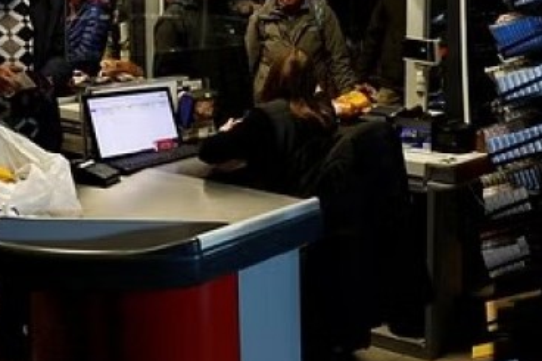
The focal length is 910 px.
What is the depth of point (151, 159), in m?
3.21
